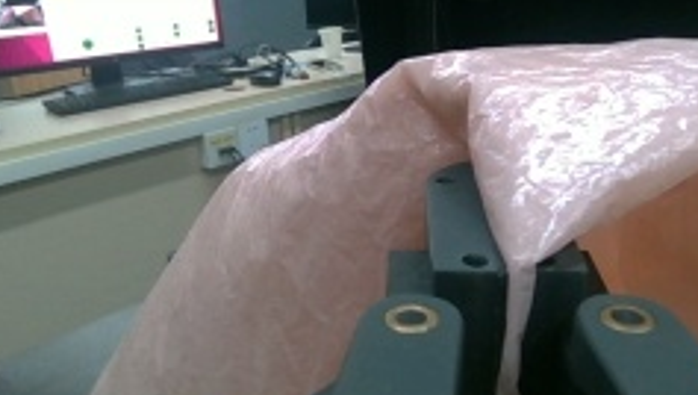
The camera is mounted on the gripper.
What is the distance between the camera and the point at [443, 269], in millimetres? 82 millimetres
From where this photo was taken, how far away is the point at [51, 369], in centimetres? 185 centimetres
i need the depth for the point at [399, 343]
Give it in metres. 0.07 metres
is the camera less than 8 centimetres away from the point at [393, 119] no
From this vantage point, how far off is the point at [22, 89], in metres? 1.72 metres
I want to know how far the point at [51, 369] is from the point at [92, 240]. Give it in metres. 0.65 metres
